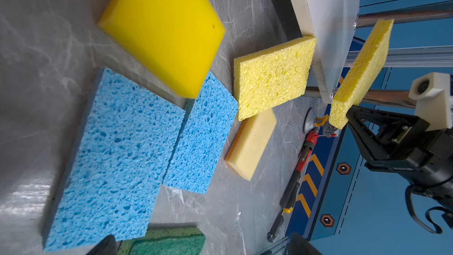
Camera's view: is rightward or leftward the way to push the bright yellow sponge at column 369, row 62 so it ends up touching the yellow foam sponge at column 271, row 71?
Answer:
leftward
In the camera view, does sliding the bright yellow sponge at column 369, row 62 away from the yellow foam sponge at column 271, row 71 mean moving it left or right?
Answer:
right
